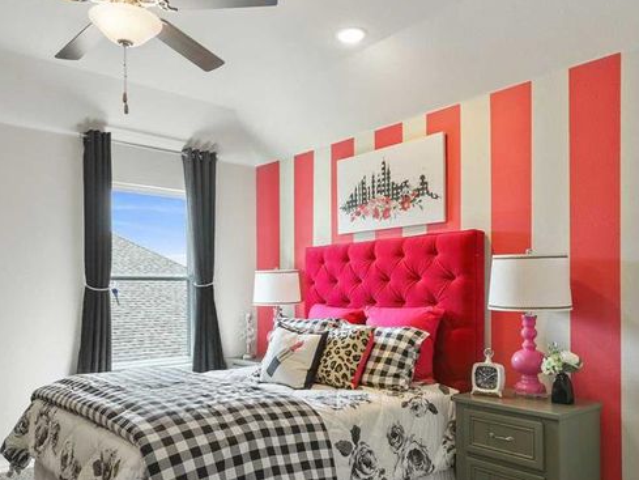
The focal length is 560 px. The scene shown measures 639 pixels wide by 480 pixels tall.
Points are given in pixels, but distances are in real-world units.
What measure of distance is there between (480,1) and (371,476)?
2.55m

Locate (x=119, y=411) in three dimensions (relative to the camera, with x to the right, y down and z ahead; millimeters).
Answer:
(-878, 751, 2345)

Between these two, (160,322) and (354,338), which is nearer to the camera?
(354,338)

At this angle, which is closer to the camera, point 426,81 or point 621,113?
point 621,113

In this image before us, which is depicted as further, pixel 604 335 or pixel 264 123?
pixel 264 123

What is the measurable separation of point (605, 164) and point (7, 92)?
3.84 metres

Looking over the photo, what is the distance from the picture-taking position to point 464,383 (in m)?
3.49

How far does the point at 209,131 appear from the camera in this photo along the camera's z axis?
4.96m

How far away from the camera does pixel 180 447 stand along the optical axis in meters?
2.05

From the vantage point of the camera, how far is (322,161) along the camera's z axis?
485 cm

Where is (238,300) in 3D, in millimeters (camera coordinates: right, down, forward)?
(-781, 581, 5268)

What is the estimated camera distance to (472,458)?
9.89ft

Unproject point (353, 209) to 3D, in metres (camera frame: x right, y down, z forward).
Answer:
(0.26, -0.23, 4.49)

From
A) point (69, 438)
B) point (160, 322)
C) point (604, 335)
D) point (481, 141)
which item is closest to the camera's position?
point (69, 438)

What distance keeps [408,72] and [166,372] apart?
2.47 meters

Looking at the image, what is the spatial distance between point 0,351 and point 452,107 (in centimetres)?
365

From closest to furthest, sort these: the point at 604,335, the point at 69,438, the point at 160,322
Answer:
the point at 69,438 < the point at 604,335 < the point at 160,322

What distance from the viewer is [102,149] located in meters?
4.37

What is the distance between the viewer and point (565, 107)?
3355 mm

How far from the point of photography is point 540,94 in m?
3.47

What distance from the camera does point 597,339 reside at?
310 centimetres

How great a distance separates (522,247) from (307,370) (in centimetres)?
149

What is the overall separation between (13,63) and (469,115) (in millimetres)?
3058
